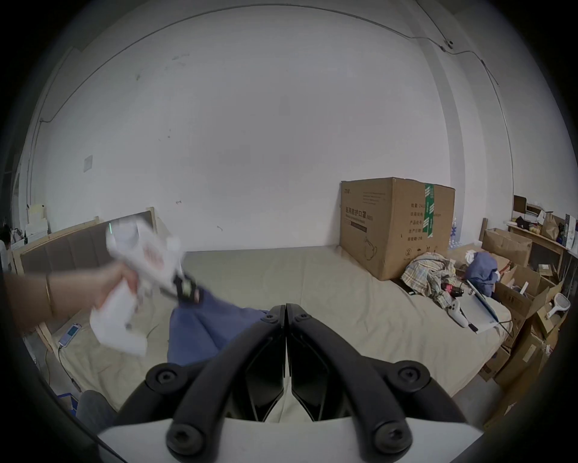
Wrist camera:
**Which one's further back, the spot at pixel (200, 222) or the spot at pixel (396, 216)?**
the spot at pixel (200, 222)

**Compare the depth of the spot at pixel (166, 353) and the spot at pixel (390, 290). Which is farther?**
the spot at pixel (390, 290)

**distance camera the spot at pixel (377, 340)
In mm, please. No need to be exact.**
roughly 404 mm

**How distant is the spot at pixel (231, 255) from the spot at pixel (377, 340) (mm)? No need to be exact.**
roughly 1003 mm

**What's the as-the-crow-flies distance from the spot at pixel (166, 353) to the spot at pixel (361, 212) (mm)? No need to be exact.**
roughly 1113 mm

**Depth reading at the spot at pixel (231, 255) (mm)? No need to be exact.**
roughly 1135 mm

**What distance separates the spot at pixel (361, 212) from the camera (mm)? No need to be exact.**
roughly 960 mm

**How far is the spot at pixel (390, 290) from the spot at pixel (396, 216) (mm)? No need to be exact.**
roughly 336 mm

